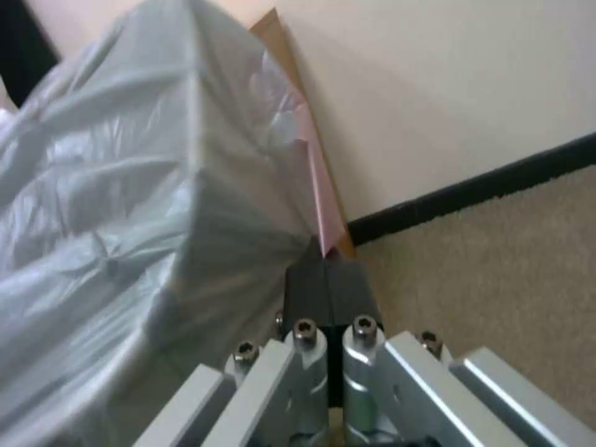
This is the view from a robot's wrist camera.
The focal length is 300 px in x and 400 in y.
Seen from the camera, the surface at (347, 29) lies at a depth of fifty-six centimetres.
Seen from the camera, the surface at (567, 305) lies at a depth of forty-seven centimetres.
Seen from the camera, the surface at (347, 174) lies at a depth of seventy centimetres.
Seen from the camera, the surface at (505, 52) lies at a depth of fifty-four centimetres.
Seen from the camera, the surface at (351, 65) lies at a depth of fifty-nine centimetres.
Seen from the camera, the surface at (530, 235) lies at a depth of fifty-seven centimetres.
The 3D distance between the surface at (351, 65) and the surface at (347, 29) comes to five centimetres.
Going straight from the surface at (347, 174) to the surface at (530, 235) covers thirty-seven centimetres.
